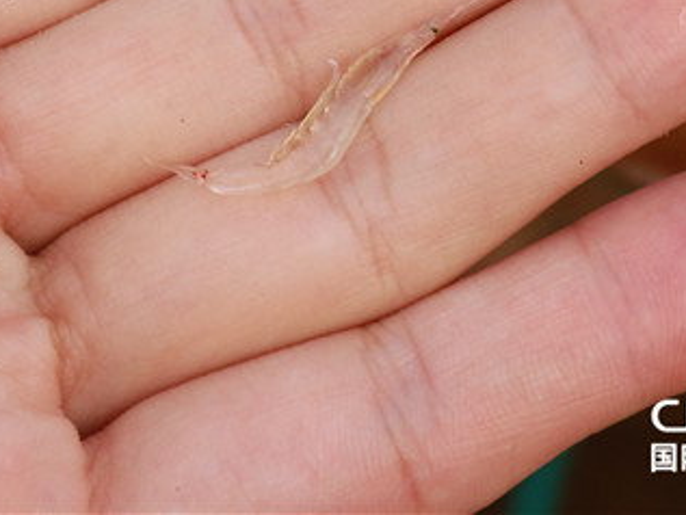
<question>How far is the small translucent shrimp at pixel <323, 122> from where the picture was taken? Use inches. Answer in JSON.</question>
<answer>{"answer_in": 6.3}</answer>
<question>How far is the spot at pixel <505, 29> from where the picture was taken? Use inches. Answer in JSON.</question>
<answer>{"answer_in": 6.3}</answer>
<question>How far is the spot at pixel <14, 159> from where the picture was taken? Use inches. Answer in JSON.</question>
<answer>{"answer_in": 6.4}</answer>
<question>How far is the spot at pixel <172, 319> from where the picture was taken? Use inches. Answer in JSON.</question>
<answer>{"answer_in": 6.2}</answer>
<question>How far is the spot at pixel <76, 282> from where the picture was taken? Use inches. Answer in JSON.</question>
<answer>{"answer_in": 6.2}</answer>
